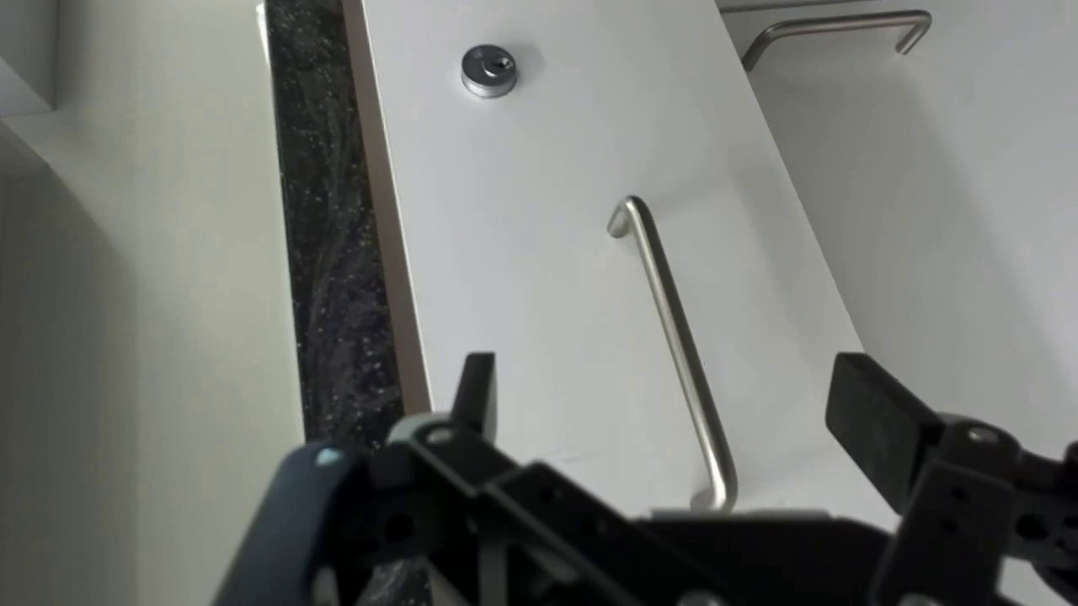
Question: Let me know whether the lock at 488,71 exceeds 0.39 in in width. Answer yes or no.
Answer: yes

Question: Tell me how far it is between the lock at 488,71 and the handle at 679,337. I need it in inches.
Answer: About 5.3 in.

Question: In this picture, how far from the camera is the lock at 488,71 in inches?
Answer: 9.7 in.

